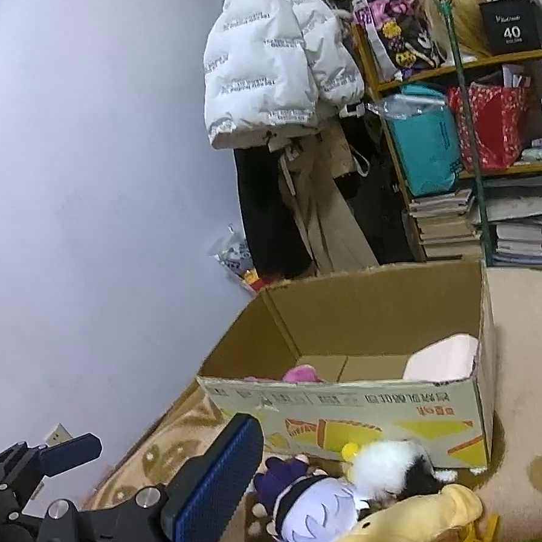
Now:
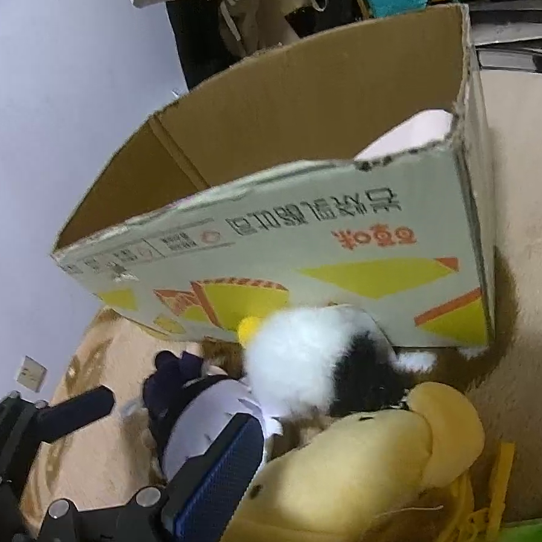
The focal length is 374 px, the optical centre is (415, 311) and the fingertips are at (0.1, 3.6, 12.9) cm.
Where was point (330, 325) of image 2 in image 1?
[404, 450]
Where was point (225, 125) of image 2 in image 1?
[321, 309]
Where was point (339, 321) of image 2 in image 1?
[409, 449]
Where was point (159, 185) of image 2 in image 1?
[265, 337]
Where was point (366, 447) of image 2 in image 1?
[423, 506]
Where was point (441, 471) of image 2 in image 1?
[460, 520]
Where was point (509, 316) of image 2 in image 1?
[500, 450]
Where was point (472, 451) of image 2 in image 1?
[476, 513]
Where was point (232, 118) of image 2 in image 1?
[326, 305]
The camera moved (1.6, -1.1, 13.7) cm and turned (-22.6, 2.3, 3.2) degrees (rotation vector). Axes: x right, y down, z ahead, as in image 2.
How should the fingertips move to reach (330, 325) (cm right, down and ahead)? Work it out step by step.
In image 1: (404, 450)
Lens distortion: small
With the camera's turn undone = (404, 450) rotated by (22.6, -2.3, -3.2) degrees = (393, 297)
Shift in x = 393 - 330 = 63 px
Pixels from centre = 393 - 415 = -22 px
Depth = (focal length * move right - pixels from centre * move ahead) / shift = (374 * 1.6 - (-22) * 13.7) / 63 = (598.4 - (-301.4)) / 63 = 899.8 / 63 = 14.3 cm
Right of the camera = (x - centre x) * depth / focal length = (330 - 415) * 14.3 / 374 = -3.2 cm
Down from the camera = (y - centre y) * depth / focal length = (325 - 311) * 14.3 / 374 = 0.5 cm
Offset = (right, down, depth) - fingertips = (-3.2, 0.5, 14.3) - (0.1, 3.6, 12.9) = (-3.3, -3.1, 1.4) cm
Between the fingers? no
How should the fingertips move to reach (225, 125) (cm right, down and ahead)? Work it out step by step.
In image 1: (321, 309)
Lens distortion: too large to triangulate
Estimated depth ≈ 21.9 cm
Right of the camera ≈ -13.6 cm
Down from the camera ≈ -13.4 cm
Offset = (right, down, depth) - fingertips = (-13.6, -13.4, 21.9) - (0.1, 3.6, 12.9) = (-13.7, -17.0, 9.0) cm
Between the fingers? no
